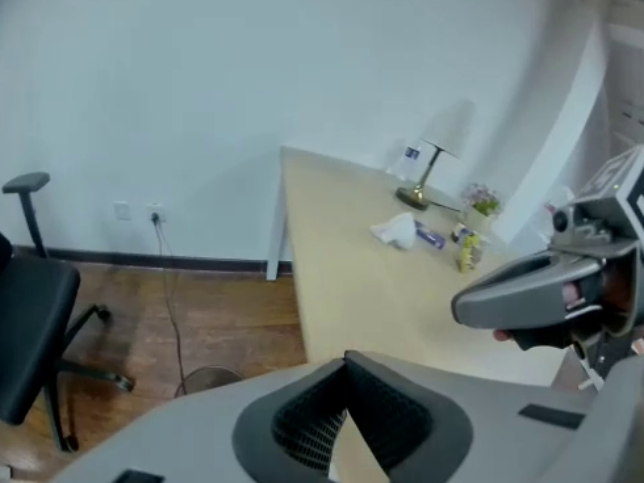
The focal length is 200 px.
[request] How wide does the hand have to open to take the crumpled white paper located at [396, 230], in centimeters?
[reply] 6.8
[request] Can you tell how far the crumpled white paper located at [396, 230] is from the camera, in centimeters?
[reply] 34.4
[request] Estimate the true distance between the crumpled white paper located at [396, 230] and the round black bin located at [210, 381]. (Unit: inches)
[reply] 35.1
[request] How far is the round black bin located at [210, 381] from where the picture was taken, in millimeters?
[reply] 637
